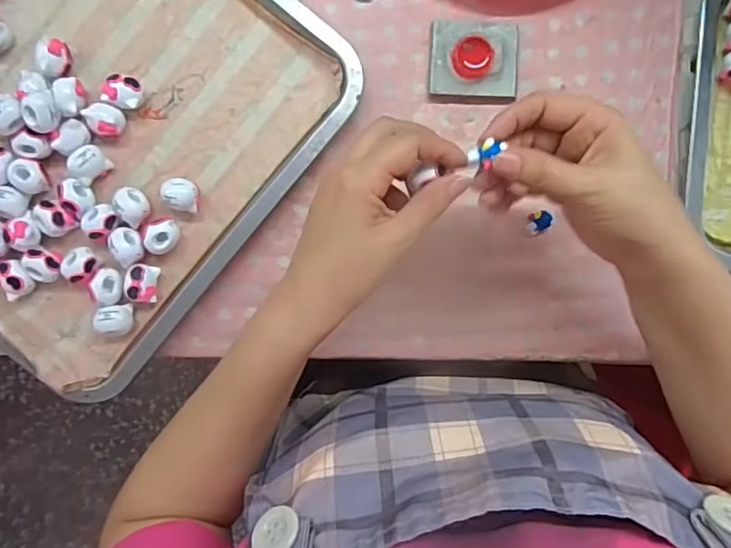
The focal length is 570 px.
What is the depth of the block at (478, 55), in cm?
40.2
